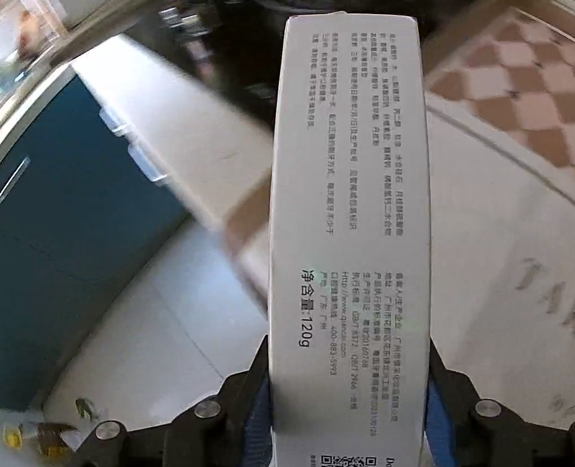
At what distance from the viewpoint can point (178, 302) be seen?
120.6 centimetres

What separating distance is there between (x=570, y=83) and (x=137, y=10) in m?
0.908

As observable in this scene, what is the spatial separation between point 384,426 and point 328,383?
0.021m

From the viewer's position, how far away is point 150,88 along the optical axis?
0.522m

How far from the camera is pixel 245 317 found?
1115 mm

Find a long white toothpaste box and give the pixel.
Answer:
(349,231)

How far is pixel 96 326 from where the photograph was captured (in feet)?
3.900

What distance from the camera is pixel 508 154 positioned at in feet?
0.992

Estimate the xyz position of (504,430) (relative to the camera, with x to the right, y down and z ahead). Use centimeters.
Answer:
(4.7, 4.5, 5.6)

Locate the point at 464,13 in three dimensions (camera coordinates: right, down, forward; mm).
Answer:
(270, -369, 421)

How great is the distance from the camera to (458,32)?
1.311 ft

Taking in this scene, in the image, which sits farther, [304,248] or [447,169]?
[447,169]

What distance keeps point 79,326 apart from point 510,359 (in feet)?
4.430

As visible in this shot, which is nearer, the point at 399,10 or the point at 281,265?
the point at 281,265

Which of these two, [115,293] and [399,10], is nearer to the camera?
[399,10]

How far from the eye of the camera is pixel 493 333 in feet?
0.779

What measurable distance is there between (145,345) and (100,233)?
455mm

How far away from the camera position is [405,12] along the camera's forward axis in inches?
14.50
